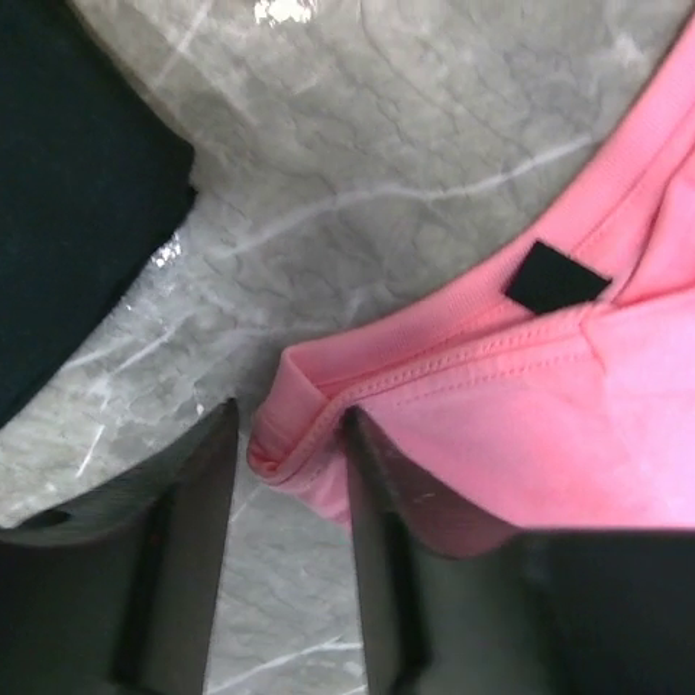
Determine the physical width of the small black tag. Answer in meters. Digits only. 0.018
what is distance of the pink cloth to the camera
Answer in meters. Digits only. 0.153
